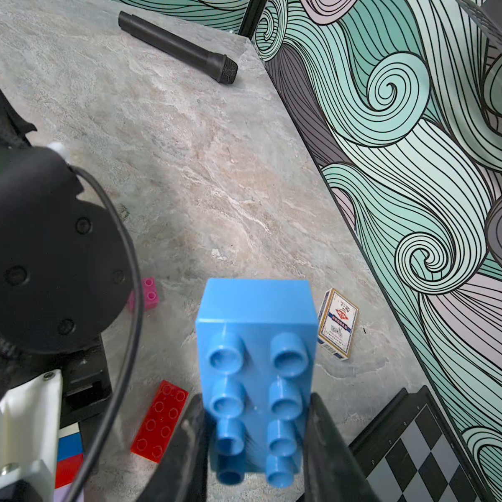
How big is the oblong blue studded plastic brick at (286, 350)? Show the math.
Actual size ≈ 1.2 cm
Edges: (281, 332), (295, 376)
Apparent size = sqrt((295 - 281)^2 + (376 - 332)^2) = 46 px
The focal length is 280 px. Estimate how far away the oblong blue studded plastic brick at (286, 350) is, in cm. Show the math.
Depth = focal length * actual size / apparent size = 280 * 1.2 / 46 = 7.3 cm
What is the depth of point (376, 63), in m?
0.529
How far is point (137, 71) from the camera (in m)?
0.508
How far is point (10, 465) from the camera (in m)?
0.125
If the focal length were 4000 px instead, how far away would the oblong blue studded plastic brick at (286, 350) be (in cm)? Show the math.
Depth = focal length * actual size / apparent size = 4000 * 1.2 / 46 = 104.3 cm
